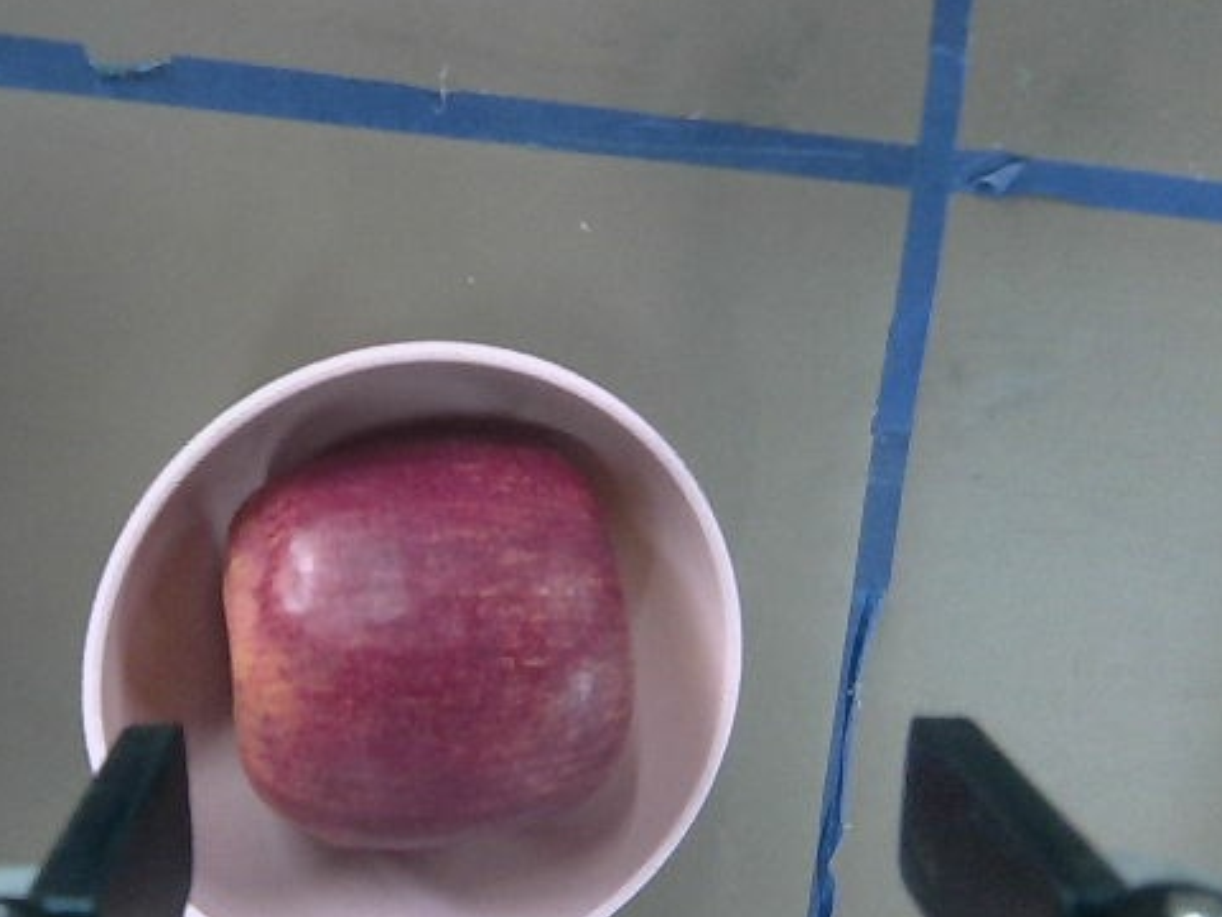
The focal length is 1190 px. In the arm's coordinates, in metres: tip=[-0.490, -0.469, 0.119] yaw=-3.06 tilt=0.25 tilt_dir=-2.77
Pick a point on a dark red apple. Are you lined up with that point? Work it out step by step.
Dark red apple: pixel (426, 617)
Spot straight below the gripper: (469, 669)
Gap right in the picture ≈ -0.006 m
Gap up in the picture ≈ 0.010 m
Picture right, in the arm's axes = (cos(yaw), sin(yaw)) = (cos(-3.06), sin(-3.06)) = (-0.997, -0.082)
Picture up, in the arm's axes = (-sin(yaw), cos(yaw)) = (0.082, -0.997)
Move = gap right * picture right + gap up * picture up = -0.006 * (-0.997, -0.082) + 0.010 * (0.082, -0.997) = (0.007, -0.009) m
Goal = tip + move = (-0.490, -0.469) + (0.007, -0.009) = (-0.483, -0.478) m
Distance to move = sqrt(0.007^2 + (-0.009)^2) = 0.011 m
Lined up (within 0.02 m)? 0.011 < 0.02, so yes
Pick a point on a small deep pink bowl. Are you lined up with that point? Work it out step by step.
Small deep pink bowl: pixel (454, 915)
Spot straight below the gripper: (469, 669)
Gap right in the picture ≈ 0.003 m
Gap up in the picture ≈ -0.059 m
Picture right, in the arm's axes = (cos(yaw), sin(yaw)) = (cos(-3.06), sin(-3.06)) = (-0.997, -0.082)
Picture up, in the arm's axes = (-sin(yaw), cos(yaw)) = (0.082, -0.997)
Move = gap right * picture right + gap up * picture up = 0.003 * (-0.997, -0.082) + (-0.059) * (0.082, -0.997) = (-0.008, 0.059) m
Goal = tip + move = (-0.490, -0.469) + (-0.008, 0.059) = (-0.498, -0.410) m
Distance to move = sqrt((-0.008)^2 + 0.059^2) = 0.060 m
Lined up (within 0.02 m)? 0.060 >= 0.02, so no
